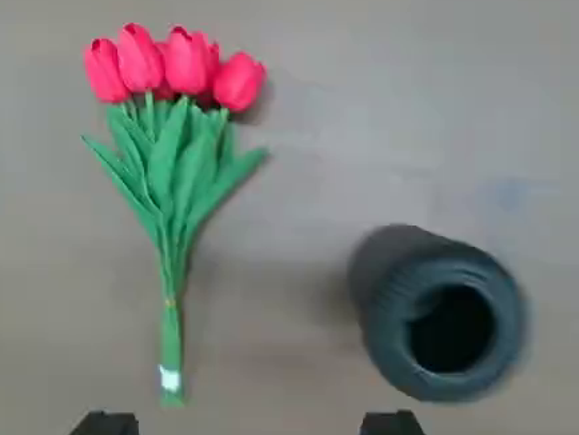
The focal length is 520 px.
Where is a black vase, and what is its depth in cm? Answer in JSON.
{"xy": [423, 271], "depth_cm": 28.4}
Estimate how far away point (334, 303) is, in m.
0.488
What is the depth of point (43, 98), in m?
0.483
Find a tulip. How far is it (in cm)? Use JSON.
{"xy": [100, 56], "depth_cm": 37.9}
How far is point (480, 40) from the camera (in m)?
0.450
